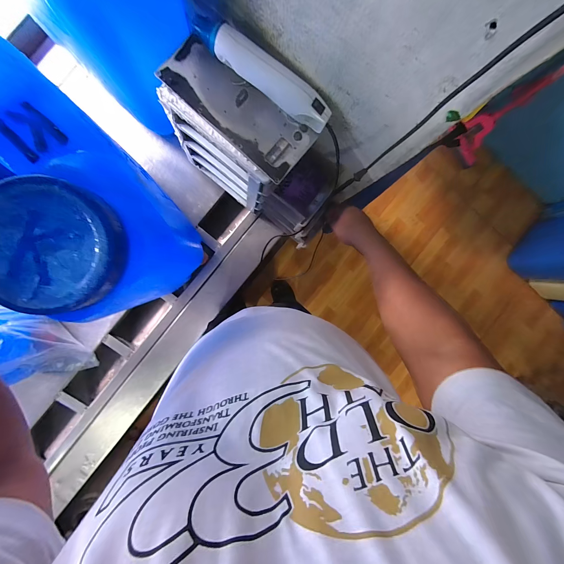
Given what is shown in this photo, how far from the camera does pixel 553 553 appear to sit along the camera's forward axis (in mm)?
119

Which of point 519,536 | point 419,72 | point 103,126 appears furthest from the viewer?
point 103,126

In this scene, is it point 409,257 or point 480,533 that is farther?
point 409,257

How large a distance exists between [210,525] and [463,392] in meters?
0.23

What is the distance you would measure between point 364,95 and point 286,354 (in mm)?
352

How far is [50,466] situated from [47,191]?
2.579 feet

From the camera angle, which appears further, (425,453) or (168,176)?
(168,176)

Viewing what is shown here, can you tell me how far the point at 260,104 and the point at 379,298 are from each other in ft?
1.18

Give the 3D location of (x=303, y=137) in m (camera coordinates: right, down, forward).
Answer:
(0.035, -0.235, 0.418)

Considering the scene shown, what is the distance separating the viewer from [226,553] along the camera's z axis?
0.14 m

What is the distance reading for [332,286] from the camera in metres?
1.39

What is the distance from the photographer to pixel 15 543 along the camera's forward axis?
0.18m

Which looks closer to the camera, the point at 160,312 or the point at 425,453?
the point at 425,453

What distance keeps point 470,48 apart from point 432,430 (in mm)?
328

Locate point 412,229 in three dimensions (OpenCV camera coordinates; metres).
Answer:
(0.704, -0.282, 1.393)

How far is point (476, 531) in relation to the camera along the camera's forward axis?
4.94 inches

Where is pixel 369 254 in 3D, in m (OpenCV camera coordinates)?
(0.146, -0.046, 0.431)

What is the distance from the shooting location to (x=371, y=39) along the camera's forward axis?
28.0 centimetres

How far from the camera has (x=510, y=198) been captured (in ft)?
4.68

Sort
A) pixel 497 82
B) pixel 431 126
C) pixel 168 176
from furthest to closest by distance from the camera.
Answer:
pixel 168 176 > pixel 431 126 > pixel 497 82

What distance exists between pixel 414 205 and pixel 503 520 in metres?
1.51

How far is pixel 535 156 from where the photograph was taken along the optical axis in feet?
4.29

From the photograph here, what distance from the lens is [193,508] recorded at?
16.5cm
